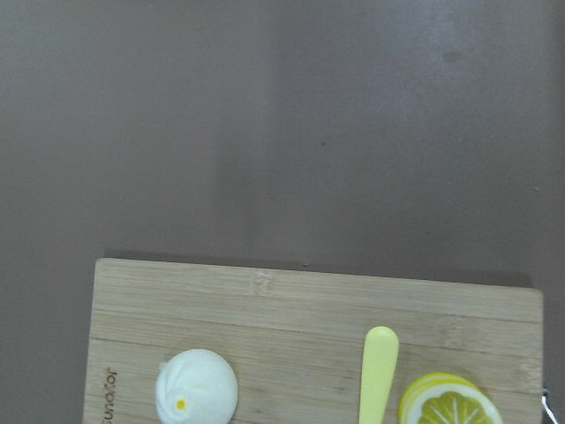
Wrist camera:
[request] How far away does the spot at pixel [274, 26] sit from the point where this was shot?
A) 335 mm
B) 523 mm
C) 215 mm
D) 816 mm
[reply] A
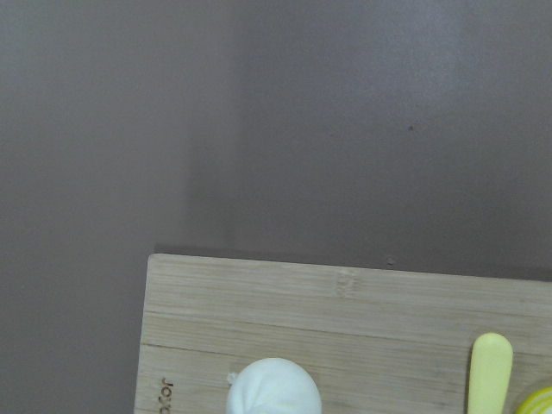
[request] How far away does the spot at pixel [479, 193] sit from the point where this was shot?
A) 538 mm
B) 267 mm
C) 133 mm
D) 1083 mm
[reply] B
